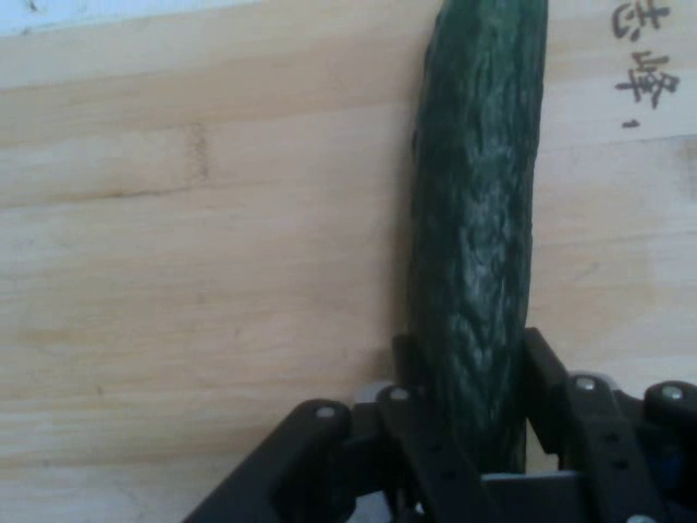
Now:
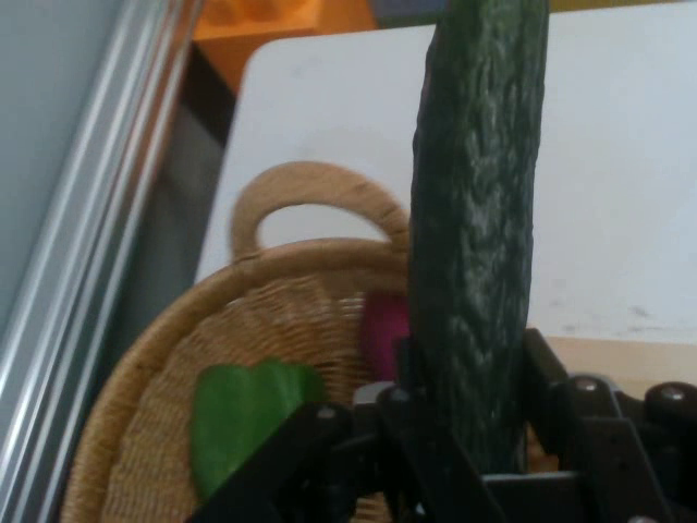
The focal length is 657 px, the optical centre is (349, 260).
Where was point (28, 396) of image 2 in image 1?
out of view
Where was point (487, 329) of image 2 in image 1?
moved
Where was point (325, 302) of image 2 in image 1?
out of view
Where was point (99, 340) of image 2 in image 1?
out of view
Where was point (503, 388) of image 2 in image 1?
moved
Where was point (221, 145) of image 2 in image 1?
out of view
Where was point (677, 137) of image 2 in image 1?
out of view
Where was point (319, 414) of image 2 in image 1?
on the gripper
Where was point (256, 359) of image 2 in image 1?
out of view
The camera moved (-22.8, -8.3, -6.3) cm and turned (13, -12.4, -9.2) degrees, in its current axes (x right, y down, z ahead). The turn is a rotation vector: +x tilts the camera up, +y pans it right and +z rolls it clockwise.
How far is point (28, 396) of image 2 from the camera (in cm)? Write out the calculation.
Match in image 1: out of view, so can't triangulate
Depth ≈ 57.2 cm
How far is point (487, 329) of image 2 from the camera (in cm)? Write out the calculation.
Match in image 1: it moved, so can't triangulate
Depth ≈ 15.5 cm
